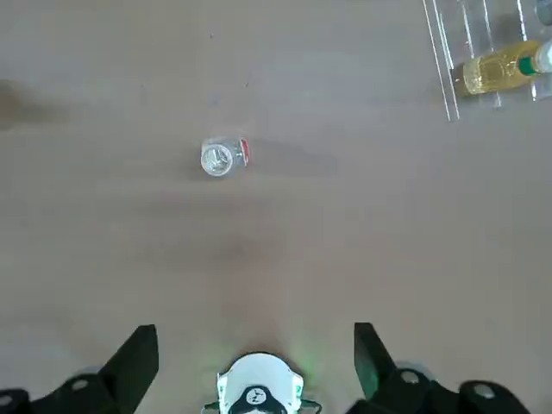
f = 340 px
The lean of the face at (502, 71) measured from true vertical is 5 deg.
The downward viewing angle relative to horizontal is 77 deg.
